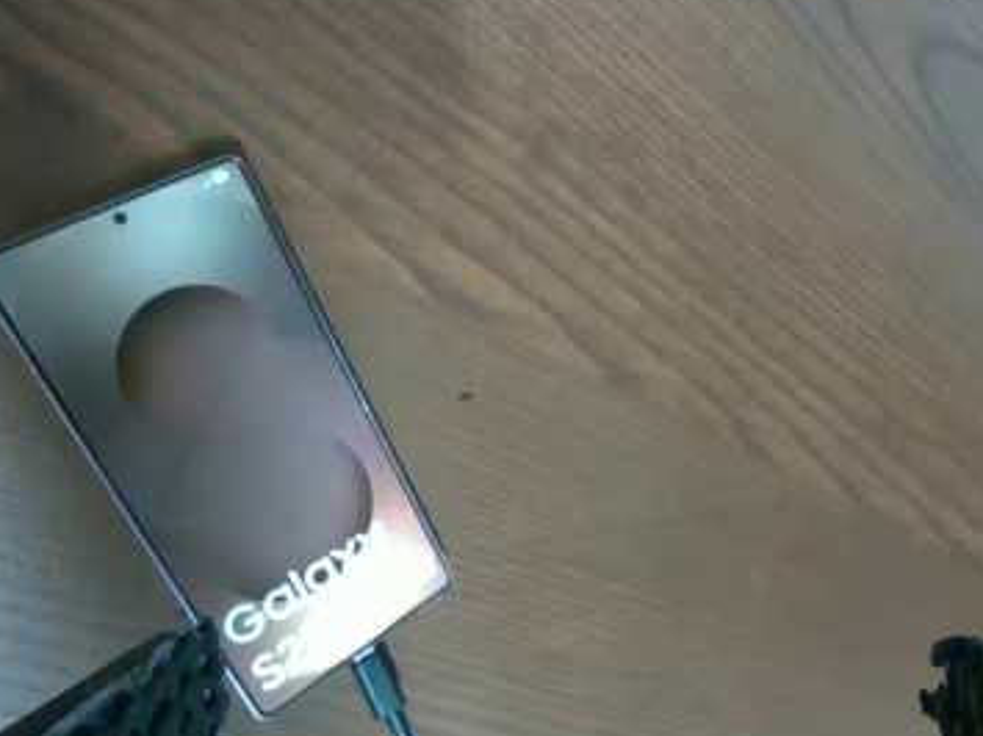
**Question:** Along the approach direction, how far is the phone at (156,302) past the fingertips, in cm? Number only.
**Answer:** 16.8

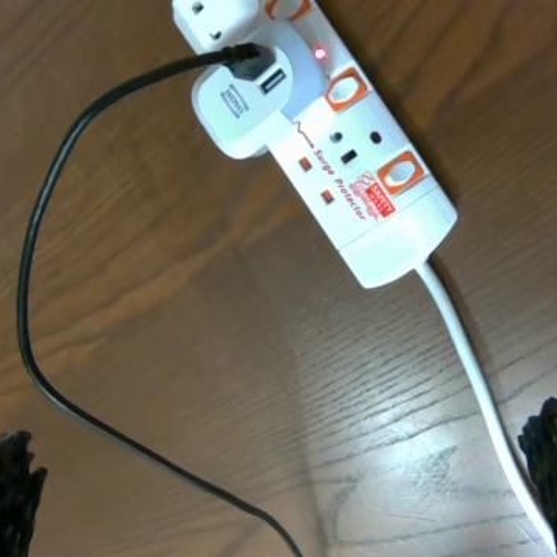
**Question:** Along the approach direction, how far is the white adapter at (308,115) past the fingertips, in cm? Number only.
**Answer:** 21.9

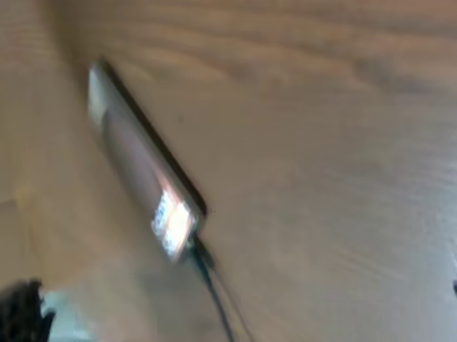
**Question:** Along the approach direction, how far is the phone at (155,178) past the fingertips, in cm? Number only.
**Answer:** 20.5

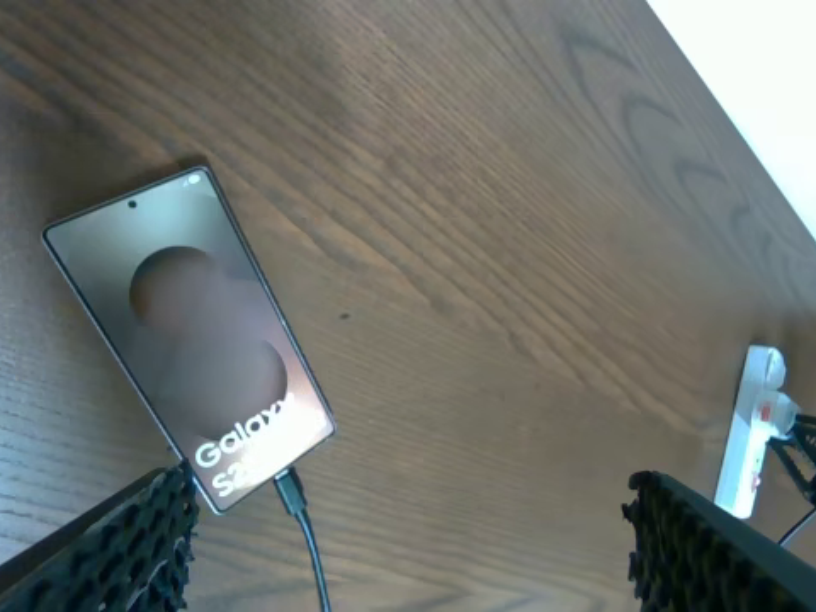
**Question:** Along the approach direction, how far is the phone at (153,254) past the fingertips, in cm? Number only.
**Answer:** 16.9

